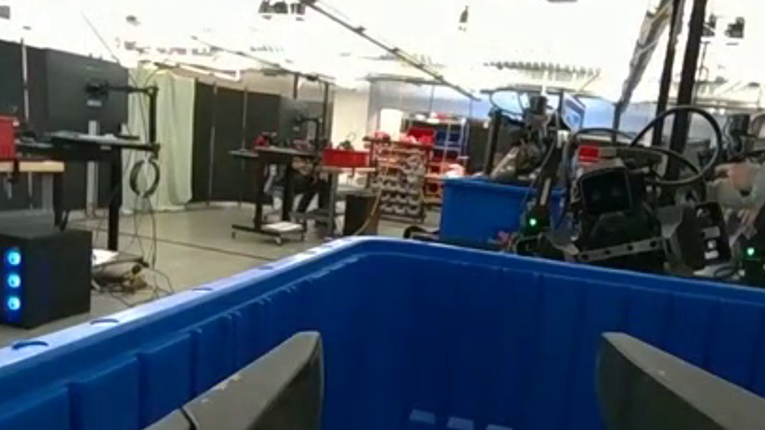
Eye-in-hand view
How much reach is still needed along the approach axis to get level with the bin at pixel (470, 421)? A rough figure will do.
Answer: ~33 cm.
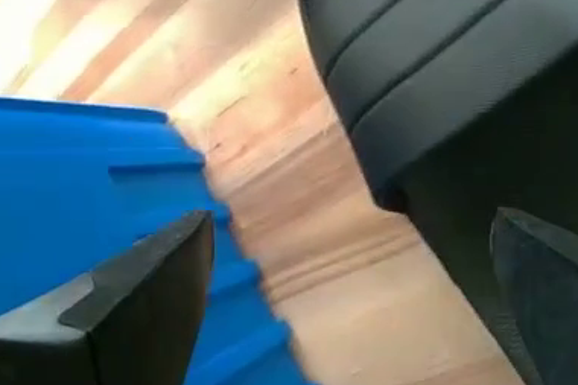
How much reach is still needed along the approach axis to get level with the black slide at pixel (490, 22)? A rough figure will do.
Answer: ~5 cm.
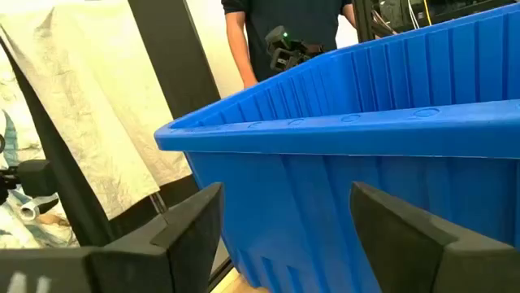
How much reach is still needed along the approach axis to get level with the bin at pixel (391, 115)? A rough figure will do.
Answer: ~3 cm.
